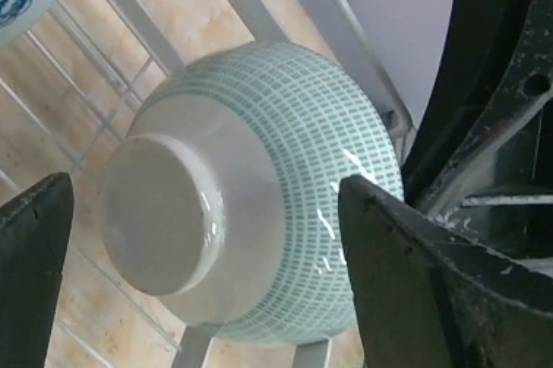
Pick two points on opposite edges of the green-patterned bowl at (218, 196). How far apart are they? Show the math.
True span ≈ 9.5 cm
Opposite edges: (200, 324), (302, 49)
Span in pixels = sqrt((302 - 200)^2 + (324 - 49)^2) = 293 px
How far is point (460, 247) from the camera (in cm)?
9.5
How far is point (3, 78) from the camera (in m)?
0.27
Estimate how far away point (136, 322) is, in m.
0.28
